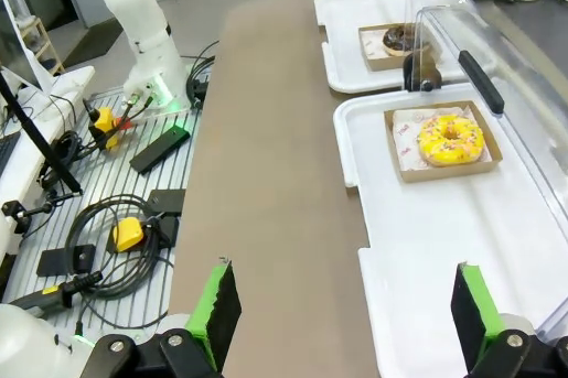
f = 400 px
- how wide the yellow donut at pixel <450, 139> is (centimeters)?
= 9.0
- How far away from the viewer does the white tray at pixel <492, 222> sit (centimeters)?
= 46.3
